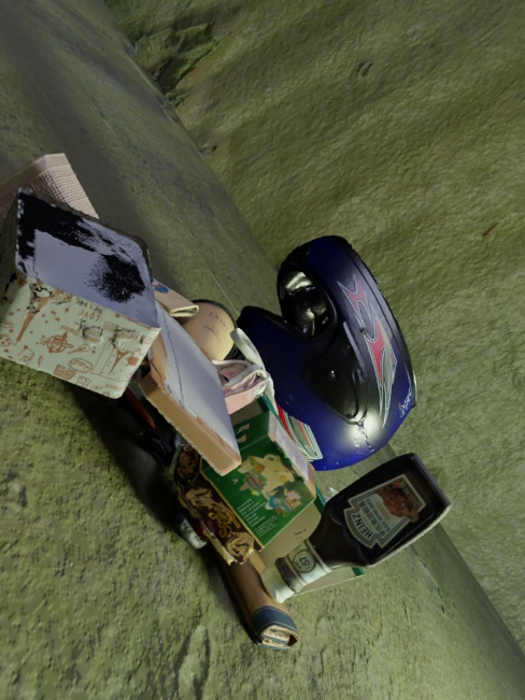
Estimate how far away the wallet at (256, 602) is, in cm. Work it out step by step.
Edge pixels: (218, 550), (284, 649)
True size ≈ 12.0 cm
Apparent size = √((284 - 218)² + (649 - 550)²) = 119 px
Focal length ≈ 990 px
Distance = focal length × true size / apparent size = 990 × 12.0 / 119 = 99.8 cm
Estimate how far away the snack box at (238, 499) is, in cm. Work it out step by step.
Edge pixels: (187, 444), (257, 568)
True size ≈ 13.7 cm
Apparent size = √((257 - 187)² + (568 - 444)²) = 142 px
Distance = focal length × true size / apparent size = 990 × 13.7 / 142 = 95.5 cm
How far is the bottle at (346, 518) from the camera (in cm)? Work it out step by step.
Edge pixels: (266, 591), (433, 479)
True size ≈ 19.7 cm
Apparent size = √((433 - 266)² + (591 - 479)²) = 201 px
Distance = focal length × true size / apparent size = 990 × 19.7 / 201 = 97.0 cm
